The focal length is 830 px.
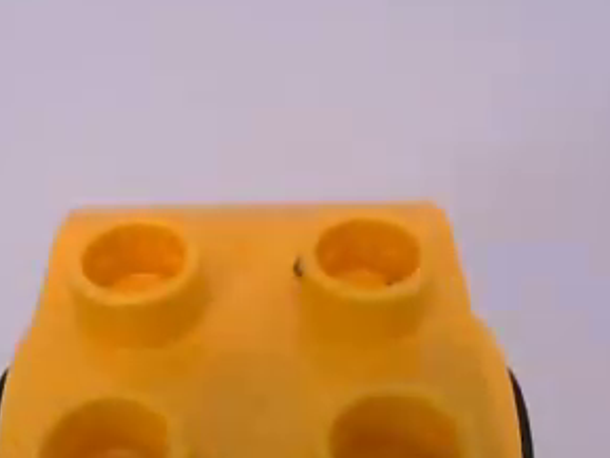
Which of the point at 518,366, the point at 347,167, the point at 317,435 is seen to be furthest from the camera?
the point at 347,167

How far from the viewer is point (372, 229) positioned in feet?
0.240

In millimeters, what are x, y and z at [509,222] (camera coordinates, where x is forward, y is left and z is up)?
(266, -64, 1)

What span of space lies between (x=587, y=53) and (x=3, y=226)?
21.1cm

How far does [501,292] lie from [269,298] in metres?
0.192

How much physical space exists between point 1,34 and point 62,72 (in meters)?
0.024

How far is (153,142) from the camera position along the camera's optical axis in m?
0.255

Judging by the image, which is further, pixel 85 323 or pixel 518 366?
pixel 518 366

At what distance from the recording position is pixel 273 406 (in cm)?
6.3

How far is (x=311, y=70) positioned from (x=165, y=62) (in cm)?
4.8

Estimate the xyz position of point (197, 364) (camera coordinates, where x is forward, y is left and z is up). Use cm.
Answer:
(6.6, 0.9, -1.1)

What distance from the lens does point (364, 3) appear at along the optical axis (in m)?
0.301

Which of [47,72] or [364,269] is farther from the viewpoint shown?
[47,72]

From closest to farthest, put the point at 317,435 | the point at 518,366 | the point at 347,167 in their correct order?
the point at 317,435, the point at 518,366, the point at 347,167

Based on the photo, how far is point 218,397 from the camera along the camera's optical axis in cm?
6.3

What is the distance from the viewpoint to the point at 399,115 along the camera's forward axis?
10.97 inches

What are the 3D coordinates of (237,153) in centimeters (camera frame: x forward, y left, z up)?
(25.9, 2.1, 2.3)

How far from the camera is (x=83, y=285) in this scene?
6.6 cm

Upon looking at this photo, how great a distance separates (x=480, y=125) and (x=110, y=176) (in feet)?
0.402

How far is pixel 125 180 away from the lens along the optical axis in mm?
247

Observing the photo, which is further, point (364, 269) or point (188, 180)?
point (188, 180)

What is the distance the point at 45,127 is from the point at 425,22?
0.137 metres

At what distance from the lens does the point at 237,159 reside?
25.8cm
